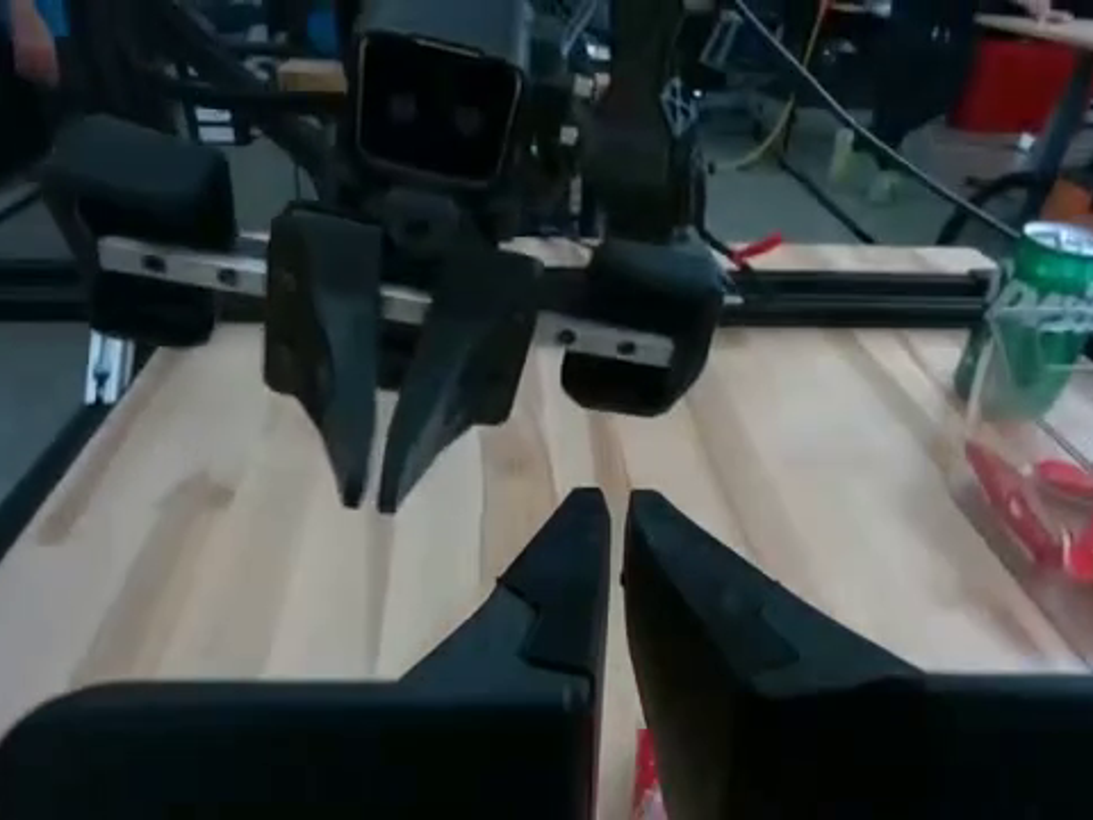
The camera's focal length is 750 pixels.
<question>How long is the green can please, in centimetres? Tell me briefly.</question>
<answer>I'd guess 13.0 centimetres.</answer>
<question>depth from camera for the green can
Measure in centimetres. Tell me briefly.</question>
<answer>Maybe 45.4 centimetres.</answer>
